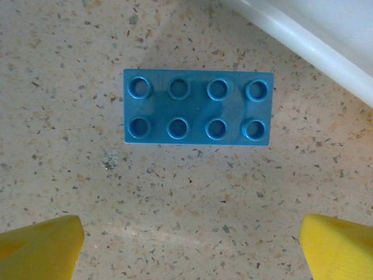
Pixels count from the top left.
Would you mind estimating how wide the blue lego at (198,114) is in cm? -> 3.1
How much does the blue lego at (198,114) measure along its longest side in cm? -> 6.2
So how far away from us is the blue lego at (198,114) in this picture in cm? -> 9.6
